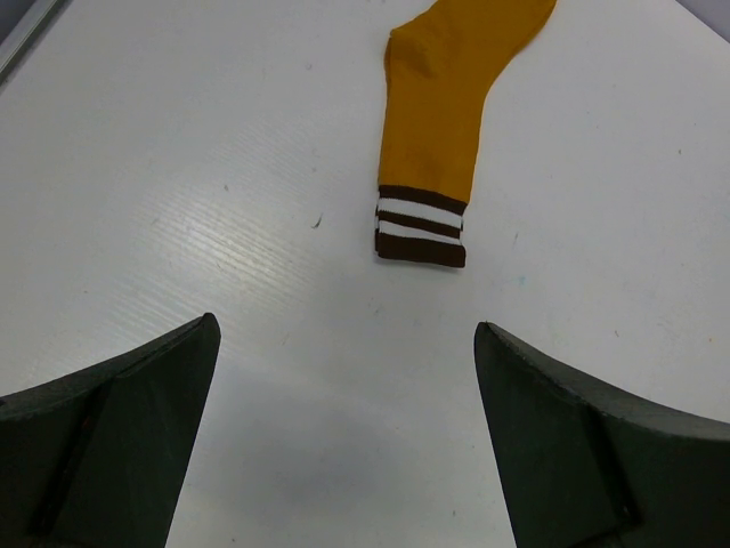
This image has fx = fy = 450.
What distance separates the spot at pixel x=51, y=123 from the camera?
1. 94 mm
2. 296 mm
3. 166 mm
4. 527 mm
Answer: 2
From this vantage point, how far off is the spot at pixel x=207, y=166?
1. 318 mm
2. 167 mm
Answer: 1
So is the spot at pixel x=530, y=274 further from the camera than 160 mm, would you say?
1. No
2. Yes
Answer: 2
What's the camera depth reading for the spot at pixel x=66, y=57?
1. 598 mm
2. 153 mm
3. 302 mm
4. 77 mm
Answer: 3
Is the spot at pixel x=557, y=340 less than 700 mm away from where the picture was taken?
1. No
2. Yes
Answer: 2
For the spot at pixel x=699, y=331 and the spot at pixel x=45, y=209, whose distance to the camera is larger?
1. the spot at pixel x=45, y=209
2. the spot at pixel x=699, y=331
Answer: 2
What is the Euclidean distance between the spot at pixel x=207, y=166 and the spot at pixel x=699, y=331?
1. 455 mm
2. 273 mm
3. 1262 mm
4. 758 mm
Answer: 1
